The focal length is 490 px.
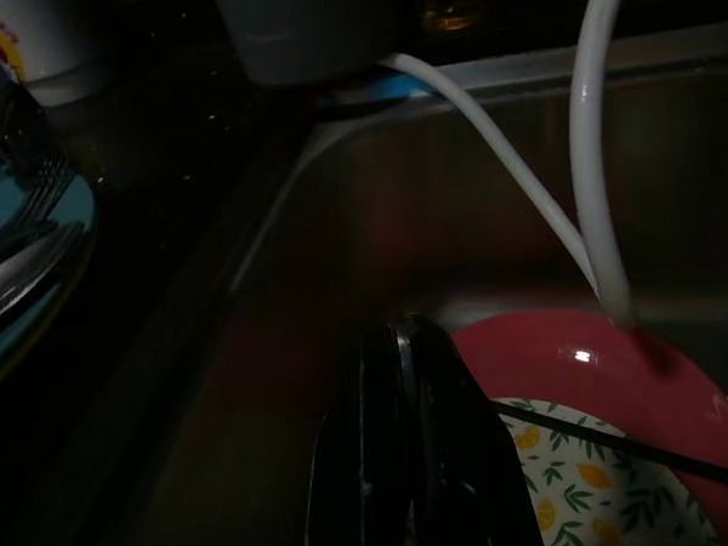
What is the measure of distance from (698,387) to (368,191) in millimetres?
240

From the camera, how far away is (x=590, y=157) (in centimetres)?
16.9

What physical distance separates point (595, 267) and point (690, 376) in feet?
0.614

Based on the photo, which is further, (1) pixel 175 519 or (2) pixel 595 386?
(2) pixel 595 386

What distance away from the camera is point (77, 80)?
394 mm

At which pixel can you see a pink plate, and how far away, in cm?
(580, 369), 33.5 cm

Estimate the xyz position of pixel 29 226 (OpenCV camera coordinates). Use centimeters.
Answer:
(-13.8, -1.9, 19.9)

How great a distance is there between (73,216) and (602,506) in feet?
0.996

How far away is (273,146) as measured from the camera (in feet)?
0.927

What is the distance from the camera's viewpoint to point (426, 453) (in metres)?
0.072

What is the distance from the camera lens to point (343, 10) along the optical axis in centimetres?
28.2

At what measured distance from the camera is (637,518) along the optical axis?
0.268 meters

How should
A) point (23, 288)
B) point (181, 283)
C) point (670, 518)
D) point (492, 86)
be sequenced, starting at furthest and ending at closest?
point (492, 86), point (670, 518), point (181, 283), point (23, 288)

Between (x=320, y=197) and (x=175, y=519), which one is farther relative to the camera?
(x=320, y=197)

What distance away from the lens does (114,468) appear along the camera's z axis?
151mm

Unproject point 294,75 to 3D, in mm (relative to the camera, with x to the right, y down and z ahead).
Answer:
(-43, -123, 301)

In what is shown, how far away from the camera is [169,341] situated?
0.180 metres

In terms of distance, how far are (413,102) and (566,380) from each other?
213 mm
